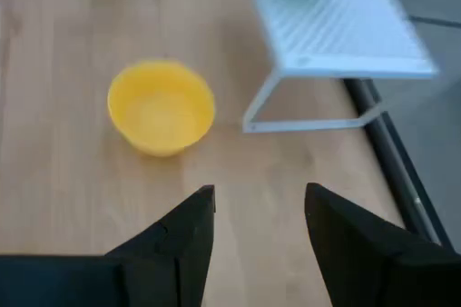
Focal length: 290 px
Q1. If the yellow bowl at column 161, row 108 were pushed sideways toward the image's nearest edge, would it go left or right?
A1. left

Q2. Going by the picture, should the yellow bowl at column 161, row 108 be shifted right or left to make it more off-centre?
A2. left

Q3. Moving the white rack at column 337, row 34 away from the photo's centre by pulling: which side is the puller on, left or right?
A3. right

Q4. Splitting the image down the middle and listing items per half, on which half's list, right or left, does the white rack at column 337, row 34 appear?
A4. right

